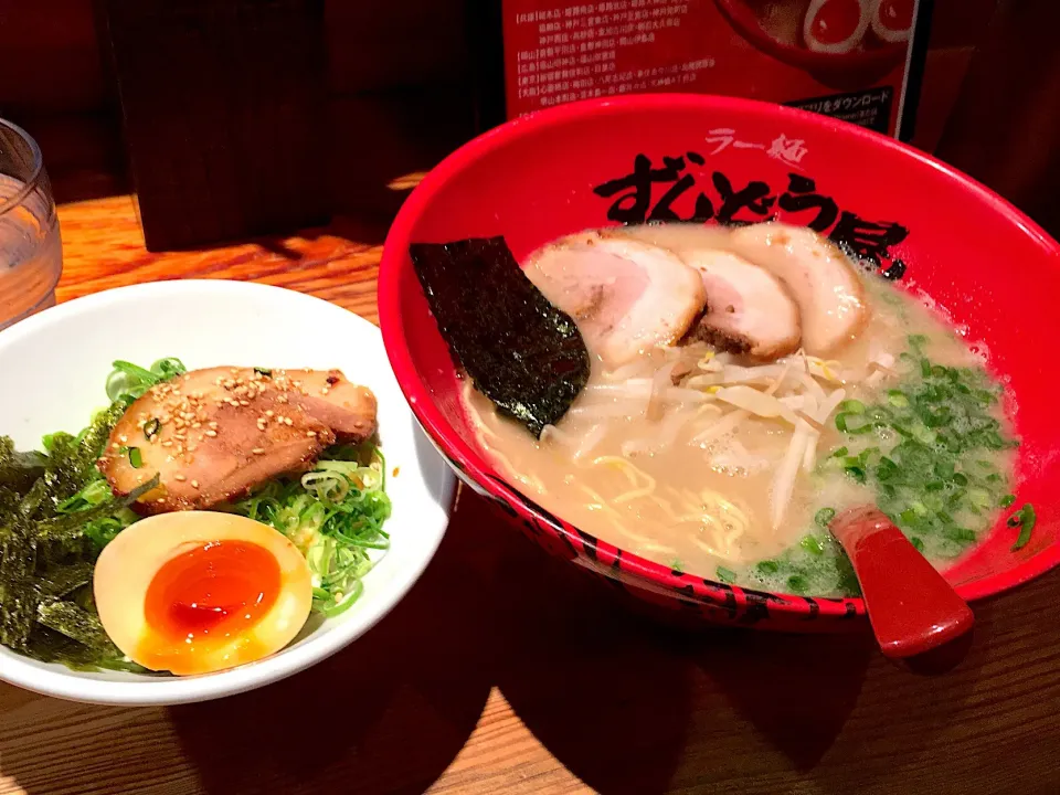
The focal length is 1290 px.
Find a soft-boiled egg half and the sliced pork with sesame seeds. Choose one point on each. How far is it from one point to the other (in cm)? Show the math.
Soft-boiled egg half: at (201, 591), depth ≈ 35.1 cm
Sliced pork with sesame seeds: at (231, 432), depth ≈ 37.7 cm
Gap across the image ≈ 4.3 cm
Depth gap = 37.7 - 35.1 = 2.6 cm
Distance = √(gap across the image² + depth gap²) = √(4.3² + 2.6²) = 5.0 cm
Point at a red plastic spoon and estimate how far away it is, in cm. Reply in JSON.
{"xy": [899, 586], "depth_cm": 29.2}
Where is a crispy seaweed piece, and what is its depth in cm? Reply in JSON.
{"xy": [504, 328], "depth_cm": 39.5}
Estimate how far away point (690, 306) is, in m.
0.406
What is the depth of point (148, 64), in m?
0.430
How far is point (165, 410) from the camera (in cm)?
38.0
